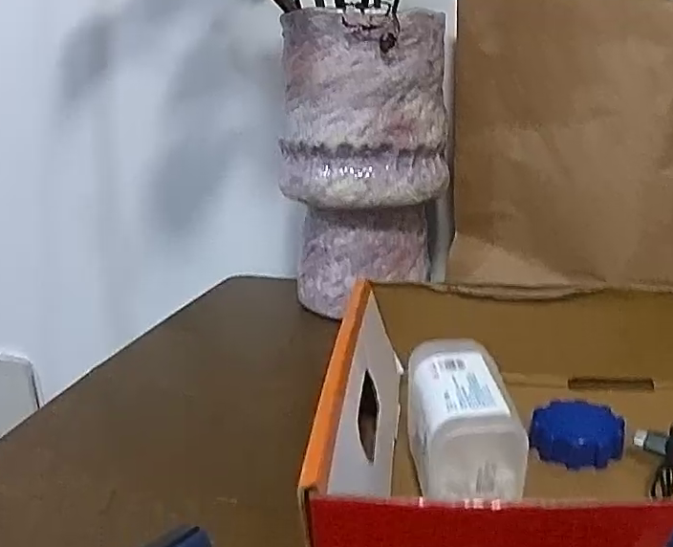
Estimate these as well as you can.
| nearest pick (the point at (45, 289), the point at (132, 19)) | point at (132, 19) |
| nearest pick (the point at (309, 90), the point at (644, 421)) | point at (644, 421) |
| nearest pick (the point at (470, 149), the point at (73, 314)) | point at (470, 149) |
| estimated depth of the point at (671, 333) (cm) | 42.5 |
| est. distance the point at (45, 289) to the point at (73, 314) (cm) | 5.1 |
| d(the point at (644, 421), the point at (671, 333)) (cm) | 6.6 |
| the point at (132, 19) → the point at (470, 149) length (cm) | 38.7 |
